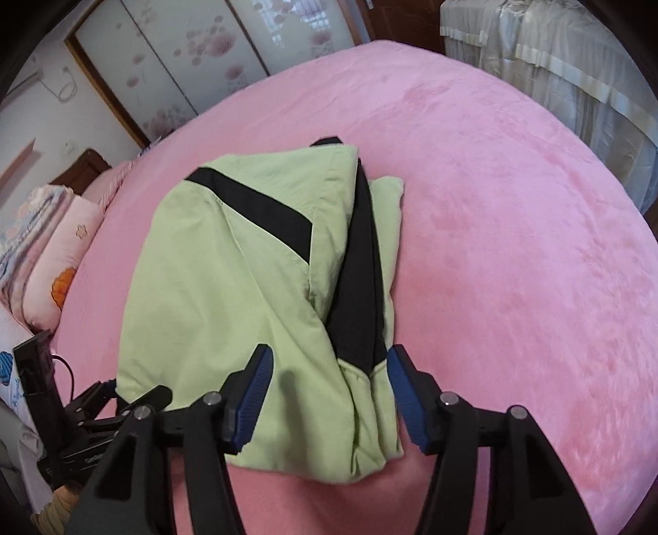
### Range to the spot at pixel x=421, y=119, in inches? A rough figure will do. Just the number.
11

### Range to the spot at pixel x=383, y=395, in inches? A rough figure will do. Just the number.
5

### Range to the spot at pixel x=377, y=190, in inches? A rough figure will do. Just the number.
8

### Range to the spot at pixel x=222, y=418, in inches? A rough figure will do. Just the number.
3

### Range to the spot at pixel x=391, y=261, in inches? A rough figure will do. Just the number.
7

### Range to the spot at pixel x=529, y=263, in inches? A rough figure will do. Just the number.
6

